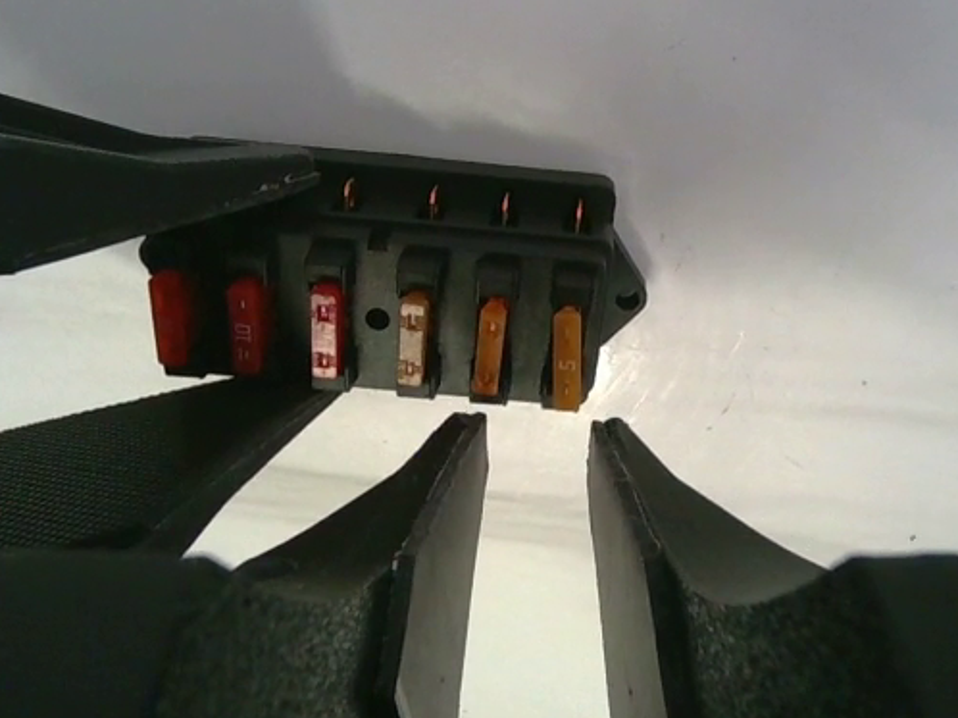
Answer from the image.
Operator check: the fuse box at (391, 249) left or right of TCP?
Left, no doubt.
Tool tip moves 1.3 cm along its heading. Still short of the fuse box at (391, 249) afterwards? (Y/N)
Y
